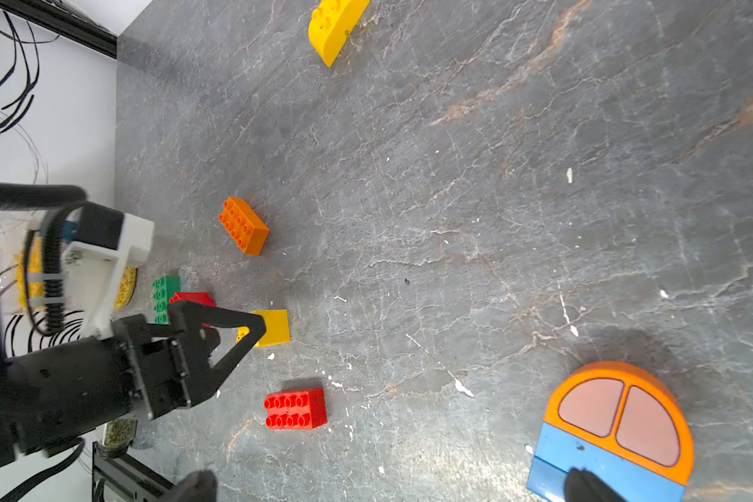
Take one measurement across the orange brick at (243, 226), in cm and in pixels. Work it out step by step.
Physical span ≈ 6.9 cm
Edges: (223, 203), (262, 247)
Apparent span = √((262 - 223)² + (247 - 203)²) = 59 px
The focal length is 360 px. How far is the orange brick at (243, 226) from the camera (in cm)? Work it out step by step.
Distance = focal length · physical span / apparent span = 360 · 6.9 / 59 = 42.1 cm
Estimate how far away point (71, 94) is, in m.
0.67
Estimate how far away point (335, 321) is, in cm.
33.3
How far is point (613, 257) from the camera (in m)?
0.21
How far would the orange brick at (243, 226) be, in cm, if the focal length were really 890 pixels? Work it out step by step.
Distance = focal length · physical span / apparent span = 890 · 6.9 / 59 = 104.1 cm
